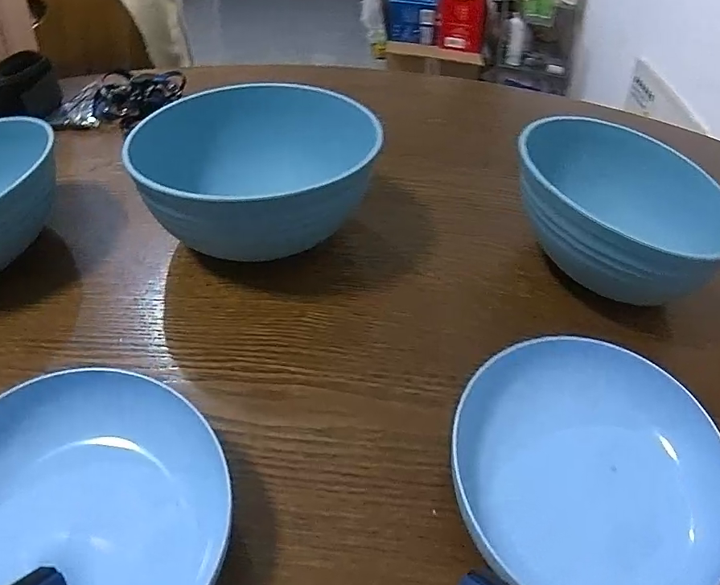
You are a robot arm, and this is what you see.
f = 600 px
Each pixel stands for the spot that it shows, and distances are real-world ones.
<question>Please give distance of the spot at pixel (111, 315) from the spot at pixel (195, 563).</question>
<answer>Roughly 0.175 m.</answer>
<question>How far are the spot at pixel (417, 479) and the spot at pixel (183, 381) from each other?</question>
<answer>Roughly 0.129 m.</answer>
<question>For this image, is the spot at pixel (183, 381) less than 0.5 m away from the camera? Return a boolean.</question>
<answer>True</answer>
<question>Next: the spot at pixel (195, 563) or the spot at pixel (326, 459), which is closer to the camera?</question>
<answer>The spot at pixel (195, 563).</answer>
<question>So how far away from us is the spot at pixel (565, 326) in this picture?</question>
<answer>Roughly 0.347 m.</answer>
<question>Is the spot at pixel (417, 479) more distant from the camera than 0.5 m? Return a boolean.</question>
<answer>False</answer>
